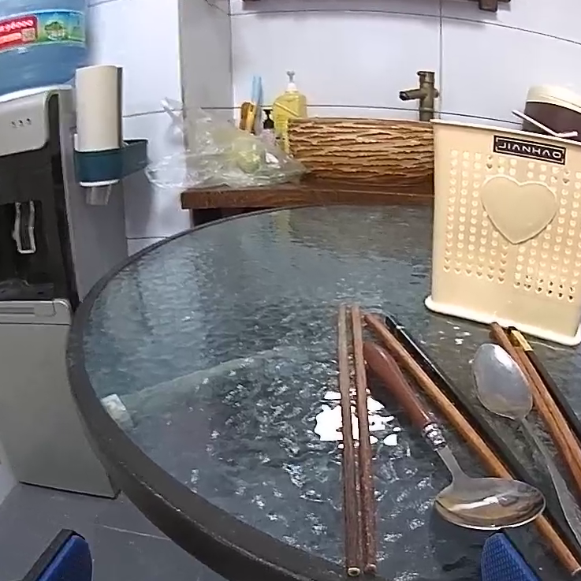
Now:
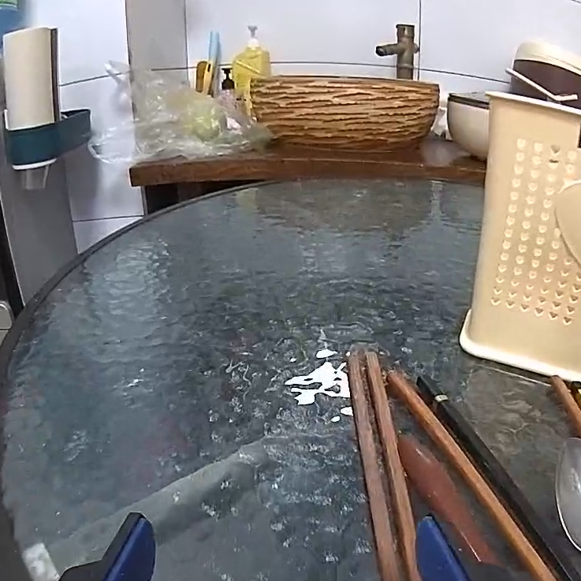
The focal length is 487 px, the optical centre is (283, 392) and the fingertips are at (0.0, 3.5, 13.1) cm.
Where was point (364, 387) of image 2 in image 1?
[346, 320]
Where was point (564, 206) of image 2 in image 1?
[487, 194]
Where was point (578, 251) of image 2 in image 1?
[500, 226]
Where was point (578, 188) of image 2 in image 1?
[495, 180]
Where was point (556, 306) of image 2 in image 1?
[491, 269]
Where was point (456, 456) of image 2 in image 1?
[404, 356]
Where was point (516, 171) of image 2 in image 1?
[452, 173]
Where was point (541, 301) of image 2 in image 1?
[480, 266]
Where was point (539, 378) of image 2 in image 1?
[483, 326]
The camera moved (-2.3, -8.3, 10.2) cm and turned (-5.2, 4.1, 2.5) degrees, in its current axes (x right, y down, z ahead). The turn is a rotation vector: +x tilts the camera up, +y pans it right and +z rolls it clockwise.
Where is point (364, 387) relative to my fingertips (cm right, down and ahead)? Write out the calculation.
In image 1: (346, 320)
Lens distortion: small
Without the rotation = (346, 320) rotated by (5.2, -4.1, -2.5) degrees = (307, 273)
Parallax in y = 273 − 387 = -114 px
Pixels from centre = 273 − 392 = -119 px
Depth = (focal length × move down − pixels from centre × move ahead) / parallax = (487 × (-8.3) − (-119) × 10.2) / (-114) = (-4042.1 − (-1213.8)) / (-114) = -2828.3 / (-114) = 24.8 cm
Right of the camera = (x − centre x) × depth / focal length = (364 − 283) × 24.8 / 487 = 4.1 cm
Down from the camera = (y − centre y) × depth / focal length = (387 − 392) × 24.8 / 487 = -0.3 cm
Offset = (right, down, depth) − fingertips = (4.1, -0.3, 24.8) − (0.0, 3.5, 13.1) = (4.1, -3.8, 11.7) cm
Between the fingers? no
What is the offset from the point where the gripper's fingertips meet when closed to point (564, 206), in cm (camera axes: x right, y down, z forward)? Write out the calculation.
In image 1: (487, 194)
Lens distortion: too large to triangulate
Depth ≈ 20.3 cm
Right of the camera ≈ 14.2 cm
Down from the camera ≈ -9.4 cm
Offset = (right, down, depth) − fingertips = (14.2, -9.4, 20.3) − (0.0, 3.5, 13.1) = (14.2, -12.9, 7.2) cm
Between the fingers? no
